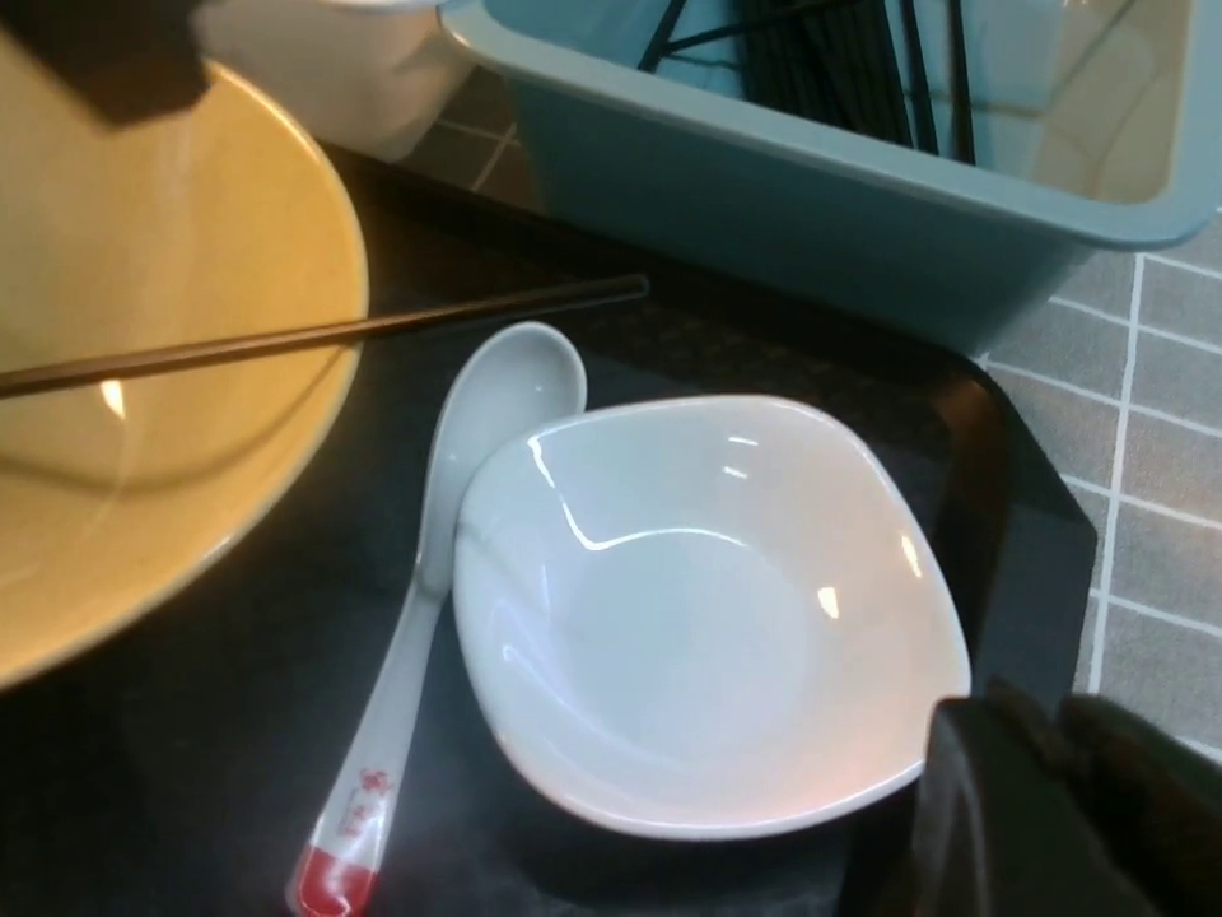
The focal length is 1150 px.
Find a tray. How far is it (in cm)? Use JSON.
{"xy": [105, 794], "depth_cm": 29.0}
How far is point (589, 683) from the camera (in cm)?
30.6
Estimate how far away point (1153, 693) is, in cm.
33.0
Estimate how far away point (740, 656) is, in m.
0.316
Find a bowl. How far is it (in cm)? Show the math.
Location: (710, 634)
Opposite edges: (468, 673), (936, 565)
Size in the image = sqrt((936 - 468)**2 + (673 - 565)**2) = 480 px
True size ~ 12.5 cm
Depth = focal length * true size / size in the image = 1150 * 12.5 / 480 = 29.9 cm
